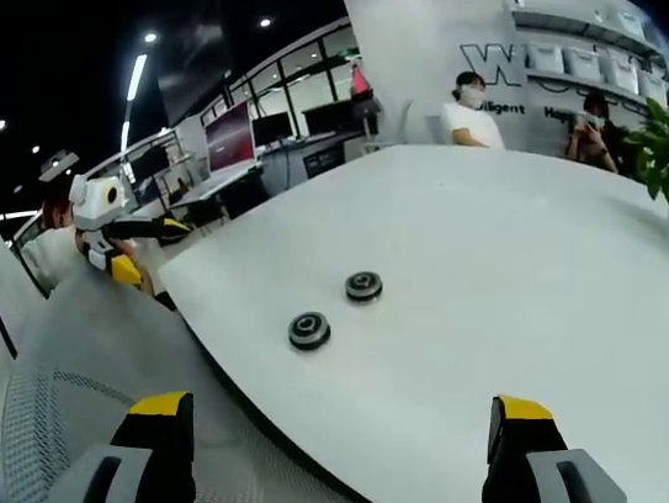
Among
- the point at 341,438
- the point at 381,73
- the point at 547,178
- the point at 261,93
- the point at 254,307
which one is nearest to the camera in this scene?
the point at 341,438

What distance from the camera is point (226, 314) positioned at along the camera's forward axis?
0.334m

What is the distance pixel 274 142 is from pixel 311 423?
2.976m

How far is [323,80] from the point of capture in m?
3.230

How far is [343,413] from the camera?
0.182m

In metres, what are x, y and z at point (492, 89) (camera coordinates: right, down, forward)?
(1.469, -1.581, 1.785)

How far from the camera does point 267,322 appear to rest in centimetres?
30.2

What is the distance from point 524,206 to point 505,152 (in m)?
0.607

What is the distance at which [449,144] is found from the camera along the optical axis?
1267 mm

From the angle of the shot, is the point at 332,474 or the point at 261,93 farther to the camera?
the point at 261,93

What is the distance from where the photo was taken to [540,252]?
28.7cm

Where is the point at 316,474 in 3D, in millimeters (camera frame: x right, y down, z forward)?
(-15, 169, 145)

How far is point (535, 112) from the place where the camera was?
1588 millimetres

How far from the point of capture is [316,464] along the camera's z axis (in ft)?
0.494

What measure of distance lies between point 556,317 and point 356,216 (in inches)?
15.61

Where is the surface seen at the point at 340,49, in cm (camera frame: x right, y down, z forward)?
(6.7, -276.6, 277.7)

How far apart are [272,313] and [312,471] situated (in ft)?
0.653

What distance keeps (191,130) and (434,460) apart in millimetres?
5967

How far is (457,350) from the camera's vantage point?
0.675 ft

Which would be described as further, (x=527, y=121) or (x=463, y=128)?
(x=527, y=121)

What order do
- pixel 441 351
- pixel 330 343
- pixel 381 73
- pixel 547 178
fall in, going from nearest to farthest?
pixel 441 351 < pixel 330 343 < pixel 547 178 < pixel 381 73

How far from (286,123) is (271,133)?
0.238 meters

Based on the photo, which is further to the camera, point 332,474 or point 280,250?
point 280,250
